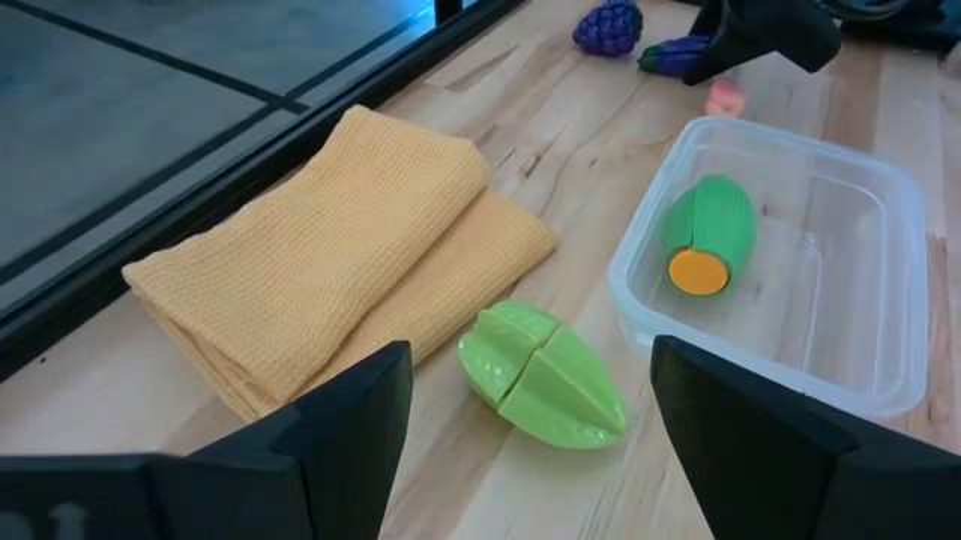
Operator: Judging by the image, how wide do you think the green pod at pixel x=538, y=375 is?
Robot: 1.8in
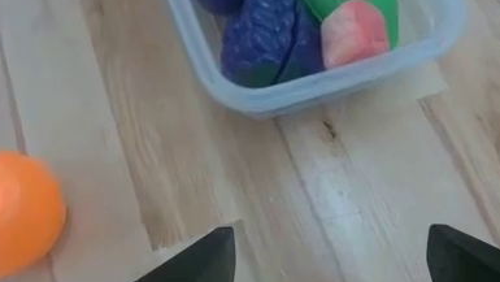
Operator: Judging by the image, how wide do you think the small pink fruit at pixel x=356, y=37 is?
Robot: 1.1in
